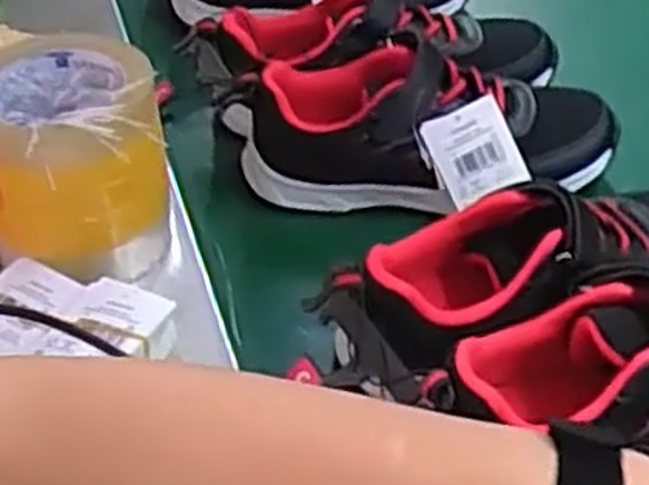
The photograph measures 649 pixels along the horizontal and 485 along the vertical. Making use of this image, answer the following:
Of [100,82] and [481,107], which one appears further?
[481,107]

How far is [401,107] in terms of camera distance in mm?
634

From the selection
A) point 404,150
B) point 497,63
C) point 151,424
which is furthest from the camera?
point 497,63

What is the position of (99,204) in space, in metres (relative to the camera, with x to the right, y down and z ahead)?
(-0.120, -0.021, 0.552)

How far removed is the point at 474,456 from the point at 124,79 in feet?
1.052

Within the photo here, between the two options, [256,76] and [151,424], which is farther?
[256,76]

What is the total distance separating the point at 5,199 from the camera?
21.72 inches

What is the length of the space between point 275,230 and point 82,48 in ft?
0.593

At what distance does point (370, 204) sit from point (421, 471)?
1.173ft

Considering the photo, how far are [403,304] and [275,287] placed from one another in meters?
0.184

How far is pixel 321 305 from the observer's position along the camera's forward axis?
1.767 feet

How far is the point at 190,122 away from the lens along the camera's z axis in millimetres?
744

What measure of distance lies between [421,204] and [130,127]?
211 mm

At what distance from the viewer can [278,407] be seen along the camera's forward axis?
32.9cm

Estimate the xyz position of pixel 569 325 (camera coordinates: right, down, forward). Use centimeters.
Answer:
(12.2, 4.1, 52.7)

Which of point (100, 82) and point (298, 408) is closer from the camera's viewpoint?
point (298, 408)

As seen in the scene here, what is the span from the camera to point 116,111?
1.748 ft

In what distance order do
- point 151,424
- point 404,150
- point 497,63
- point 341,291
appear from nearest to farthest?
point 151,424, point 341,291, point 404,150, point 497,63

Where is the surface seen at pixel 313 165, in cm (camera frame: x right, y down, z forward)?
(-0.7, -4.9, 65.9)

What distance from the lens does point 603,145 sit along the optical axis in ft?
2.190

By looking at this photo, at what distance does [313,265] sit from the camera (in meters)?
0.692

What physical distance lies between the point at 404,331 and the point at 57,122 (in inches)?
8.26

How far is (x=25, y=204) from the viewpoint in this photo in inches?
21.77
